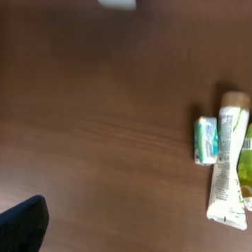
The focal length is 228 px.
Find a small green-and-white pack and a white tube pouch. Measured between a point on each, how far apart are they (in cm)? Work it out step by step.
Small green-and-white pack: pixel (206, 141), depth: about 36.6 cm
White tube pouch: pixel (230, 168), depth: about 35.3 cm
Gap in the image plane: about 5.5 cm
Depth gap = 36.6 - 35.3 = 1.3 cm
Total distance = sqrt(gap in the image plane^2 + depth gap^2) = sqrt(5.5^2 + 1.3^2) = 5.7 cm
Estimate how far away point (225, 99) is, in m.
0.384
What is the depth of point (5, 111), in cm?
49.5
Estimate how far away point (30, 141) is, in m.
0.473
